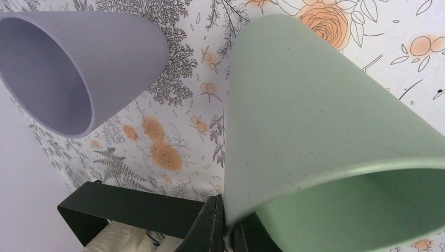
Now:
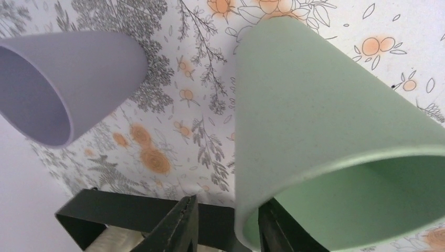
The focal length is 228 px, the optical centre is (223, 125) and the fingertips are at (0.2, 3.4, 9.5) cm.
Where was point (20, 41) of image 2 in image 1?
[45, 16]
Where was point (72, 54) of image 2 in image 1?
[97, 34]
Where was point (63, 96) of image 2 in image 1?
[87, 81]
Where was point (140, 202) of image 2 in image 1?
[147, 199]
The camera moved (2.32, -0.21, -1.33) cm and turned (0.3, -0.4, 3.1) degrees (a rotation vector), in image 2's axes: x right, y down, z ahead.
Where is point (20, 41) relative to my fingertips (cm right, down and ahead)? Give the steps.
Same point in image 1: (45, 16)
Lens distortion: small
With the camera's turn undone = (45, 16) rotated by (-0.3, 0.4, -3.1) degrees = (42, 28)
Disparity in x = 42 − 20 = 22 px
Pixels from centre = 42 − 223 = -181 px
Depth = (focal length × move right − pixels from centre × move ahead) / disparity = (228 × 2.32 − (-181) × (-1.33)) / 22 = (528.96 − 240.73) / 22 = 288.23 / 22 = 13.1 cm
Right of the camera ≈ -11.8 cm
Down from the camera ≈ -4.9 cm
Offset = (right, down, depth) − fingertips = (-11.8, -4.9, 13.1) − (0.2, 3.4, 9.5) = (-12.0, -8.3, 3.6) cm
Between the fingers? no
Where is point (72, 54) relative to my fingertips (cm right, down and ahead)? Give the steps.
Same point in image 1: (97, 34)
Lens distortion: small
With the camera's turn undone = (97, 34) rotated by (-0.3, 0.4, -3.1) degrees = (95, 43)
Disparity in x = 95 − 72 = 23 px
Pixels from centre = 95 − 223 = -128 px
Depth = (focal length × move right − pixels from centre × move ahead) / disparity = (228 × 2.32 − (-128) × (-1.33)) / 23 = (528.96 − 170.24) / 23 = 358.72 / 23 = 15.6 cm
Right of the camera ≈ -10.5 cm
Down from the camera ≈ -4.9 cm
Offset = (right, down, depth) − fingertips = (-10.5, -4.9, 15.6) − (0.2, 3.4, 9.5) = (-10.7, -8.3, 6.1) cm
Between the fingers? no
